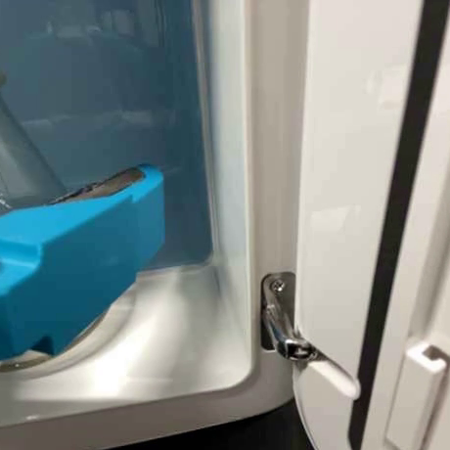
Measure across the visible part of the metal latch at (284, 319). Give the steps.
Physical span ≈ 2.9 cm
Endpoints: (270, 273), (298, 360)
Span in the image = sqrt((298 - 270)^2 + (360 - 273)^2) = 91 px
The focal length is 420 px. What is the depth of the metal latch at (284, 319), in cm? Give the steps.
Depth = focal length * physical span / span in the image = 420 * 2.9 / 91 = 13.4 cm
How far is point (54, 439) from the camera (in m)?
0.167
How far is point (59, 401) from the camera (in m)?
0.167
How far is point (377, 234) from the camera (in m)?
0.099
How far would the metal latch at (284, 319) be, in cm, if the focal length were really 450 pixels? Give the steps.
Depth = focal length * physical span / span in the image = 450 * 2.9 / 91 = 14.3 cm
